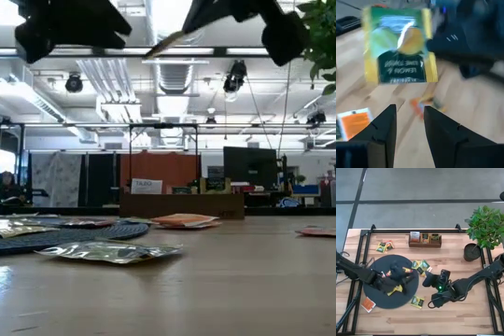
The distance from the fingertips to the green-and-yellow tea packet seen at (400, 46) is 63 mm.
